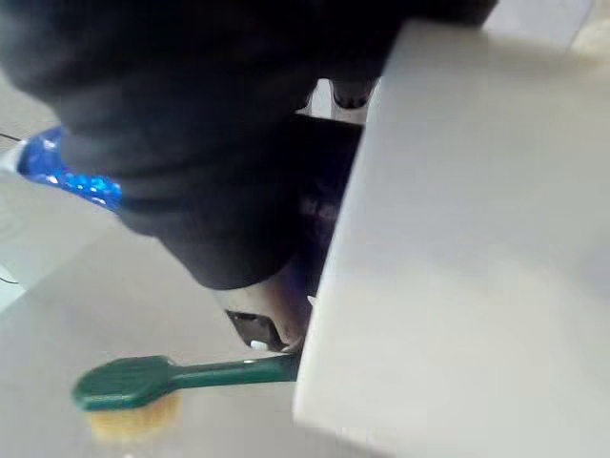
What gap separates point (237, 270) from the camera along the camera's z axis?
0.075 meters

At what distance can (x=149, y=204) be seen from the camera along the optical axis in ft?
0.202

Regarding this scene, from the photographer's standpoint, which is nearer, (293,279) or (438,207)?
(438,207)

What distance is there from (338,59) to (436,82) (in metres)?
0.022

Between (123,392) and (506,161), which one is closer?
(506,161)

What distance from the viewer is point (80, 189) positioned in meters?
0.111

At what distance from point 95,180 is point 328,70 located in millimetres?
90

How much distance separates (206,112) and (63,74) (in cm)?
2.1

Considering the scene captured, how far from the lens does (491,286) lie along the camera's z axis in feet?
0.159

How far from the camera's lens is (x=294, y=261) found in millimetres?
81

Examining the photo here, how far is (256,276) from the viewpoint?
0.078 m

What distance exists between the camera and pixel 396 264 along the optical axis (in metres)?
0.051

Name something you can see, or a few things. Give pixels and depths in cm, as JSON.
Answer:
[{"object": "green toothbrush", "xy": [143, 377], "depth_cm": 10.4}]

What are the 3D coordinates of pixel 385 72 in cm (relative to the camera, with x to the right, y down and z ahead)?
(1.7, -3.2, 5.5)

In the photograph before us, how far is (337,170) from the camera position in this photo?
74 millimetres

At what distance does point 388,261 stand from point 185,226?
4.4cm

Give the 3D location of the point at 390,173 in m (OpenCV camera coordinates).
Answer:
(0.017, -0.012, 0.052)

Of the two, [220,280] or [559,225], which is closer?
[559,225]
